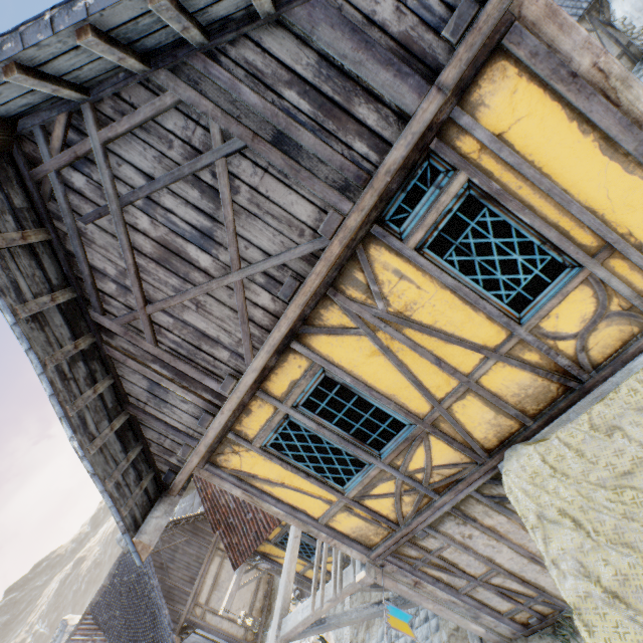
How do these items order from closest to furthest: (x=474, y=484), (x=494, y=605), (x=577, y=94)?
(x=577, y=94)
(x=474, y=484)
(x=494, y=605)

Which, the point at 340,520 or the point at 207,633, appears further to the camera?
the point at 207,633

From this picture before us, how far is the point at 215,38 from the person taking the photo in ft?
7.41

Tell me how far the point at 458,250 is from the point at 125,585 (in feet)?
56.6

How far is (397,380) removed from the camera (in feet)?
11.6

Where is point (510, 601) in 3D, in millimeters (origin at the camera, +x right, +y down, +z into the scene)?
(2839, 4195, 4820)

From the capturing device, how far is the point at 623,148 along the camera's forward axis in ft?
8.19

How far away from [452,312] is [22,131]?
4.05 metres

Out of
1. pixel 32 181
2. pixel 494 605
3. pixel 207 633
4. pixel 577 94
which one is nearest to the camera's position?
pixel 577 94

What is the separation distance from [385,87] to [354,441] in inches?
139

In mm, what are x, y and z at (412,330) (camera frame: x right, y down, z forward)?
(929, 87, 3285)

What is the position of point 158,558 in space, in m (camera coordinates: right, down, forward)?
(-6.22, 9.01, 12.24)

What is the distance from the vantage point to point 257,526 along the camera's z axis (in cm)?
927

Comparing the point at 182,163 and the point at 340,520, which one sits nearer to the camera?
the point at 182,163

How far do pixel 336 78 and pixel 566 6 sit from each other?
14053mm

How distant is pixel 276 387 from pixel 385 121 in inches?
110

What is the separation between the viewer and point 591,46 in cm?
233

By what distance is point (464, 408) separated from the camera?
11.8 feet

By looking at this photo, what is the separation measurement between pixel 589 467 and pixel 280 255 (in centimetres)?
325

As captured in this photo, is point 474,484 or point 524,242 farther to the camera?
point 474,484

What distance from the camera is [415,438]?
3.79 meters

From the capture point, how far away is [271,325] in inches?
124

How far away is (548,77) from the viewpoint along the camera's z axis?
2365 mm
